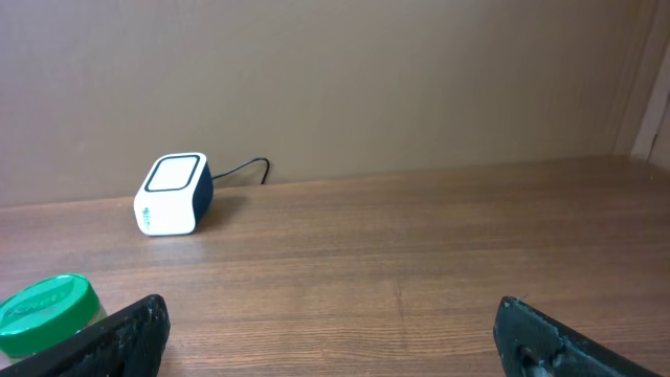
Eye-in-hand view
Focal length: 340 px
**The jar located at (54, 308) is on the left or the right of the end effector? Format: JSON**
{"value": "left"}

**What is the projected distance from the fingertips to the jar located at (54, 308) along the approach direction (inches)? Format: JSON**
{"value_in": 4.7}

